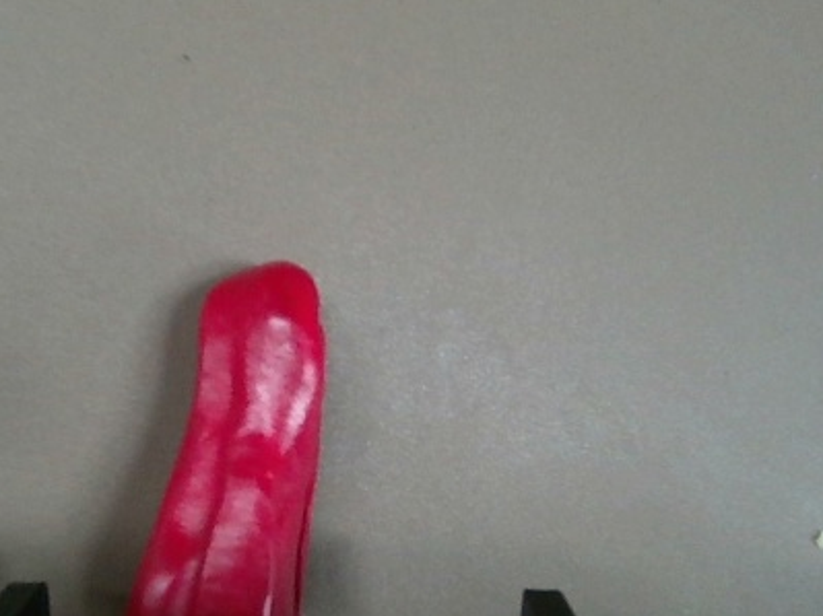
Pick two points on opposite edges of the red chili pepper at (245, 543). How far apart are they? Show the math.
True size ≈ 3.2 cm
Opposite edges: (150, 539), (307, 546)
Apparent size = √((307 - 150)² + (546 - 539)²) = 157 px
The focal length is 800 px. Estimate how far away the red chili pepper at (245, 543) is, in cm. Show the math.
Depth = focal length · true size / apparent size = 800 · 3.2 / 157 = 16.3 cm
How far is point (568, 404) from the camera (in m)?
0.21
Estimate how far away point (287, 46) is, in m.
0.19
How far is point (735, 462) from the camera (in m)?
0.23
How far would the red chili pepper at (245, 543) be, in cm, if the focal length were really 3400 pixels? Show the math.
Depth = focal length · true size / apparent size = 3400 · 3.2 / 157 = 69.3 cm
